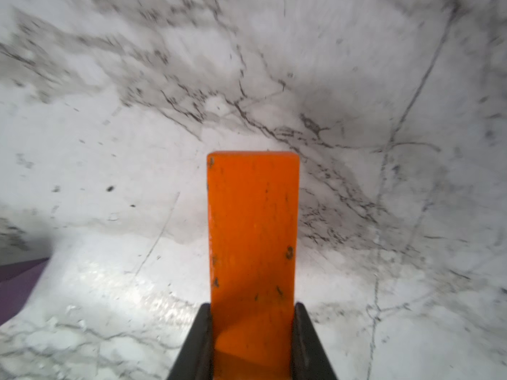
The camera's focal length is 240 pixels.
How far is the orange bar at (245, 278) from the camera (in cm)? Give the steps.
Real size ~ 2.7 cm
Edge pixels: (210, 278), (294, 278)
Size in the image = 294 - 210 = 84 px
Depth = focal length * real size / size in the image = 240 * 2.7 / 84 = 7.7 cm
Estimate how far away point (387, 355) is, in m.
0.14
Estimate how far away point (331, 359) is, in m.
0.14
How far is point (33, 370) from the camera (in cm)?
14.8
